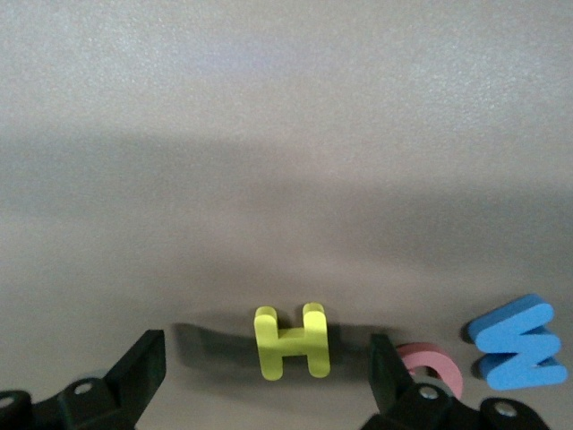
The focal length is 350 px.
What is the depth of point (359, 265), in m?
0.142
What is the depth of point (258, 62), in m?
0.124
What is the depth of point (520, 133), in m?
0.127
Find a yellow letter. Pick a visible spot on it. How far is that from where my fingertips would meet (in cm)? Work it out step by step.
Where the fingertips would meet: at (267, 350), depth ~ 16.4 cm
Yellow letter: at (307, 340), depth ~ 14.3 cm
Forward = object depth - fingertip depth = 14.3 - 16.4 = -2.1 cm
Right of the fingertips ~ 1.8 cm
Down from the fingertips ~ -1.2 cm
Total distance = sqrt(forward**2 + right**2 + down**2) = sqrt((-2.1)**2 + 1.8**2 + (-1.2)**2) = 3.0 cm
